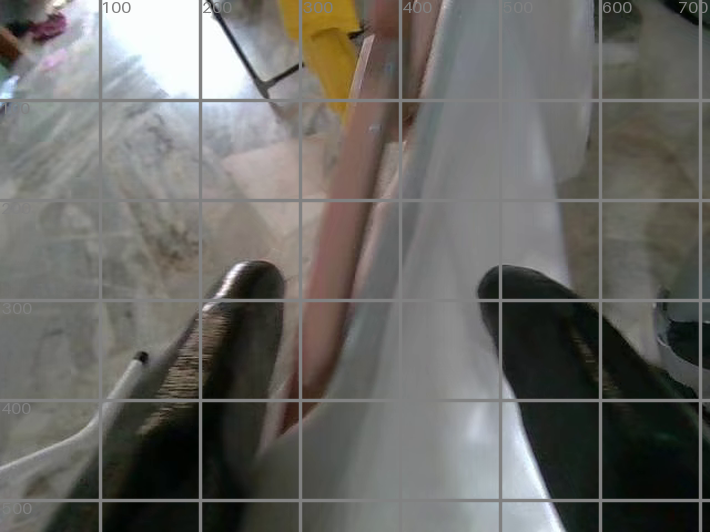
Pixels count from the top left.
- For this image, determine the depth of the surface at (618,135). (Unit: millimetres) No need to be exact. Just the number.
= 933
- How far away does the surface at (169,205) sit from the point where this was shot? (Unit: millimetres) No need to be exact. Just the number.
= 1301
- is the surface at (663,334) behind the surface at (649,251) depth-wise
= no
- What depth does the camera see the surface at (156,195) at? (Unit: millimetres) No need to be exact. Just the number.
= 1345
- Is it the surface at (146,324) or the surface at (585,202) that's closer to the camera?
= surface at (585,202)
